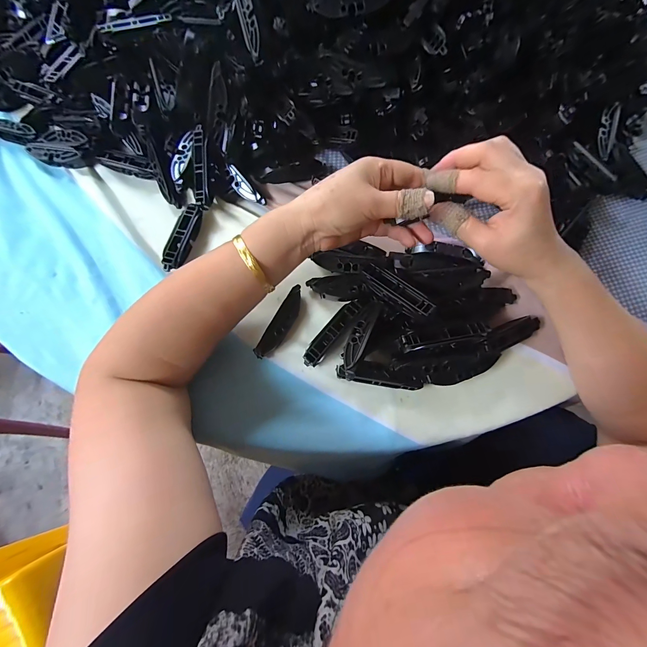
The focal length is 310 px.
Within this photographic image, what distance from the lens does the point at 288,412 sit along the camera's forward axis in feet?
1.009

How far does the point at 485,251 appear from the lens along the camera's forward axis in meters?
0.251

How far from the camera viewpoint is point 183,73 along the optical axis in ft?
1.123

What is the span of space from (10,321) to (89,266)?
3.73 inches

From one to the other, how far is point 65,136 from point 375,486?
563 mm

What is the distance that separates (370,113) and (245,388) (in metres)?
0.331

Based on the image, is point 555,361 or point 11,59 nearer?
point 555,361

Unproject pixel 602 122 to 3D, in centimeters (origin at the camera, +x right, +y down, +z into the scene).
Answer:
(30.8, -22.1, 34.3)

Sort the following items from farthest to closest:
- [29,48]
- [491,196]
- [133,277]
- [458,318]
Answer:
[29,48], [133,277], [458,318], [491,196]

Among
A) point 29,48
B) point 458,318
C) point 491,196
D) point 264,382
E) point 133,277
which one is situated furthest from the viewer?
point 29,48

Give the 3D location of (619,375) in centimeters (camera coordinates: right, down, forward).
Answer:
(25.3, 4.5, 25.8)

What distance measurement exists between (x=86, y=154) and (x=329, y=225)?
33.4cm

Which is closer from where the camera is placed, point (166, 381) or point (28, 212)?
point (166, 381)

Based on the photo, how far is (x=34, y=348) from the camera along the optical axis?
1.078 ft

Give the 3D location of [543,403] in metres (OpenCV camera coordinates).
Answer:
(0.216, 0.079, 0.299)

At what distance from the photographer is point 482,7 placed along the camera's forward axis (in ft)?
1.019

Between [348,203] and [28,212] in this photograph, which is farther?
[28,212]

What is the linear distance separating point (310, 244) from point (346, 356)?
0.102 meters

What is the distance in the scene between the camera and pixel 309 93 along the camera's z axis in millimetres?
355

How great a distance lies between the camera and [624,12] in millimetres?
328

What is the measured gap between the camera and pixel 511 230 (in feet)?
0.776

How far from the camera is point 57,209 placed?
1.229 feet

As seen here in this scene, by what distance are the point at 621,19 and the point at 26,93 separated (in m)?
0.673
